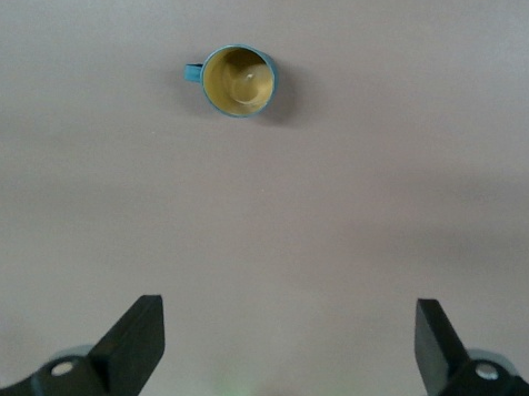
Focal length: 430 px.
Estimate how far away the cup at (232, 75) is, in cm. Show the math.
True size ≈ 9.5 cm
Edge pixels: (219, 49), (252, 115)
Size in pixels = √((252 − 219)² + (115 − 49)²) = 74 px
Depth = focal length × true size / size in pixels = 430 × 9.5 / 74 = 55.2 cm
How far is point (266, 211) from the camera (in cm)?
61.5
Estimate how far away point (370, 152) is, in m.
0.598
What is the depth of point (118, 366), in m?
0.117
